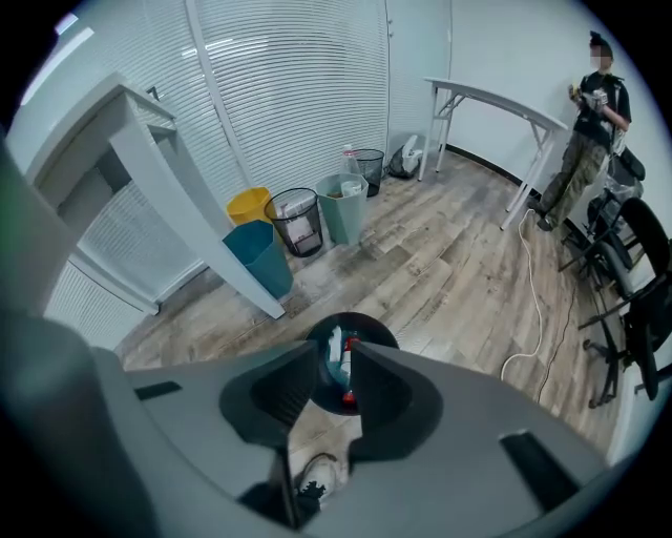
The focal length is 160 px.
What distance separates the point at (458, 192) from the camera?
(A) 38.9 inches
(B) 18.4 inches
(A) 38.9 inches
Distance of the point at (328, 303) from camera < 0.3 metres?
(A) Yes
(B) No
(B) No
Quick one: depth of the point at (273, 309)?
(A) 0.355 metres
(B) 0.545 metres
(B) 0.545 metres
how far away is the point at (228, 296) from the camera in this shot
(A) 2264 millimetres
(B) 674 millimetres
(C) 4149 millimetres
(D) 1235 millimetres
(B) 674 millimetres
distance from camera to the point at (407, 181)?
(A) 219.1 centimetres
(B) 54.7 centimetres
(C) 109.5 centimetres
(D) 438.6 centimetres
(C) 109.5 centimetres
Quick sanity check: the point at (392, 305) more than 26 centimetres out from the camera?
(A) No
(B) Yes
(B) Yes
